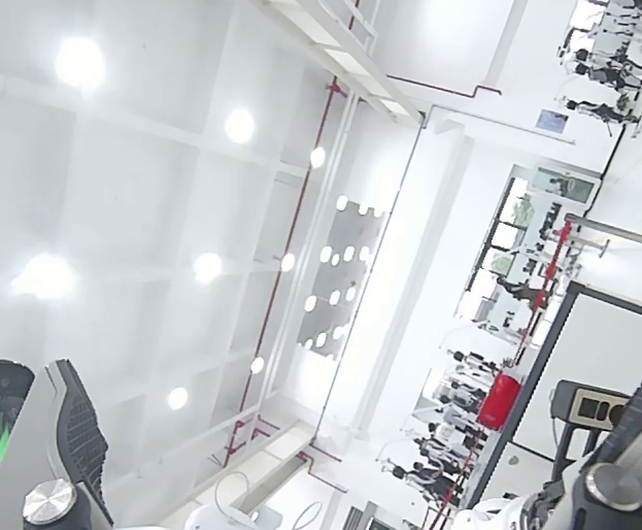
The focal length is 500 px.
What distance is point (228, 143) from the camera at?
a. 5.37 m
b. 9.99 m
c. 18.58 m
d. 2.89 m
a. 5.37 m
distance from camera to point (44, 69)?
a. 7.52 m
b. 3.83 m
b. 3.83 m
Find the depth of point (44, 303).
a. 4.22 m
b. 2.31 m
a. 4.22 m
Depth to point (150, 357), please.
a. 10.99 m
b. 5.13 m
b. 5.13 m
